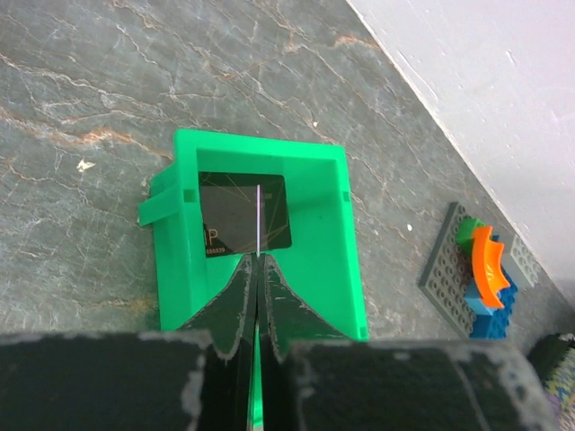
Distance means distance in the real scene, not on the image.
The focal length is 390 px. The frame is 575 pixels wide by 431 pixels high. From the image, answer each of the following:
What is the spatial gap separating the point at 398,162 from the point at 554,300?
0.399m

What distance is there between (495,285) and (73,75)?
1.464 ft

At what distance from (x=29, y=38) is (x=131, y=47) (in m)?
0.063

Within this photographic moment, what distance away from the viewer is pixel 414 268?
1.389 ft

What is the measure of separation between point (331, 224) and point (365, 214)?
132mm

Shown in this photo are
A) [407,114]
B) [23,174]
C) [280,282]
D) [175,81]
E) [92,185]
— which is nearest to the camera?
[280,282]

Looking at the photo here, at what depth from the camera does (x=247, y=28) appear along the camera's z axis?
0.330m

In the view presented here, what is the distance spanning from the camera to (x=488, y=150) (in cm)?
49.6

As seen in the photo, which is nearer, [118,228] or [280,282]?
[280,282]

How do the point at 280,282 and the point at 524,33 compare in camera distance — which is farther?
the point at 524,33

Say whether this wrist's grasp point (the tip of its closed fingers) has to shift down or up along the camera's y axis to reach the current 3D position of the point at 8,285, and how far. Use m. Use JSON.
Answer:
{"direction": "down", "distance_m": 0.020}

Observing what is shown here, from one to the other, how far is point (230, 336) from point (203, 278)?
11.8 cm

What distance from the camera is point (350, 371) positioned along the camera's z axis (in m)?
0.032

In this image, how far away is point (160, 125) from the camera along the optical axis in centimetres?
27.0

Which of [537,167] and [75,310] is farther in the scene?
[537,167]

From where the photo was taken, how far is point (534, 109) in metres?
0.429

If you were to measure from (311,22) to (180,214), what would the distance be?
0.274 m

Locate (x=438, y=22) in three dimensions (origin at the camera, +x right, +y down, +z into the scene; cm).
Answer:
(15.2, -19.4, 40.0)

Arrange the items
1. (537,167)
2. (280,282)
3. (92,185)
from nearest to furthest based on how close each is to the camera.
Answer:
1. (280,282)
2. (92,185)
3. (537,167)

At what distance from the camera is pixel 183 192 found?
19.2cm

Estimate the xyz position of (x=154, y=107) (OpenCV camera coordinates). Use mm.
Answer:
(-94, -76, 270)

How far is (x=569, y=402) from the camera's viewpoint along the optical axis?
0.500 metres

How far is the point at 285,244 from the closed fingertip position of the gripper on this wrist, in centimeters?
13.6

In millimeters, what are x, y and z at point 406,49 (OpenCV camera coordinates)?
(130, -183, 436)

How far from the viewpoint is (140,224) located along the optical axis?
246 millimetres

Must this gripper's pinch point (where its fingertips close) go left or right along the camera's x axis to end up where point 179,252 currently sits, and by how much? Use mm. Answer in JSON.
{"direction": "left", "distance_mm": 47}

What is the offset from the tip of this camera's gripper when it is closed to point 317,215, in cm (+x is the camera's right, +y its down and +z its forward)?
(3.2, -1.9, 12.4)
